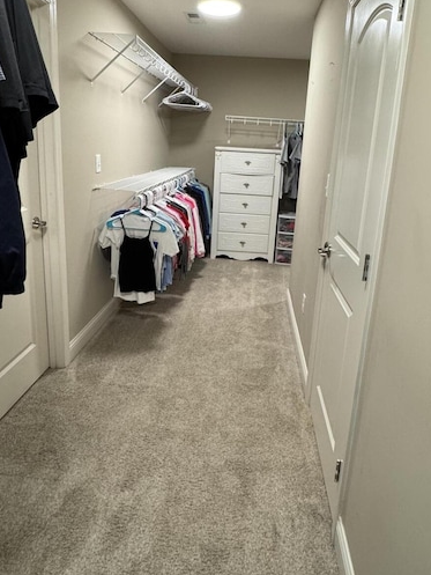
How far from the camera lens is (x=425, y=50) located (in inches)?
33.6

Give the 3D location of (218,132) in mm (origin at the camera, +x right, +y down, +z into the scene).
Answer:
(48, -2066, 4612)

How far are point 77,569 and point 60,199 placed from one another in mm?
1681

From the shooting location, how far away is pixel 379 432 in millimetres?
1127

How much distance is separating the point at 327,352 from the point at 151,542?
3.36 ft

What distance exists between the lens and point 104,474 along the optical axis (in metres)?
1.81

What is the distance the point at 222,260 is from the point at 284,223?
0.93 metres

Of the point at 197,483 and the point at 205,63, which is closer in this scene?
the point at 197,483

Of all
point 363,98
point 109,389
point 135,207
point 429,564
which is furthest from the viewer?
point 135,207

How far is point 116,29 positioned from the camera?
2.55 metres

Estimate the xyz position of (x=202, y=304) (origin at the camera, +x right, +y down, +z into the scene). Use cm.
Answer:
(-11, 12, 351)

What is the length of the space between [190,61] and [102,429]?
13.9 ft

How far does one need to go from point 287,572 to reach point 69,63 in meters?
2.62

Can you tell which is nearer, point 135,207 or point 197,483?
point 197,483

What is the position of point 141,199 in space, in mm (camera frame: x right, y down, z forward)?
(-558, -692, 2770)

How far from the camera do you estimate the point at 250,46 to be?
3.67 m

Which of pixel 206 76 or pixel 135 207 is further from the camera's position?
pixel 206 76

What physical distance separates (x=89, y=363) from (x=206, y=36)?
10.5ft

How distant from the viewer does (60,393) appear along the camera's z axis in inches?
90.8

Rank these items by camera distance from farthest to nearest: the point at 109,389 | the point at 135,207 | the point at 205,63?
the point at 205,63 → the point at 135,207 → the point at 109,389

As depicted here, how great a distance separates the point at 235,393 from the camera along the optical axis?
2.36 metres

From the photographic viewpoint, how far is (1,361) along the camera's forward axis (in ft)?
6.68

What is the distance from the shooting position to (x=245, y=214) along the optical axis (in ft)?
14.8
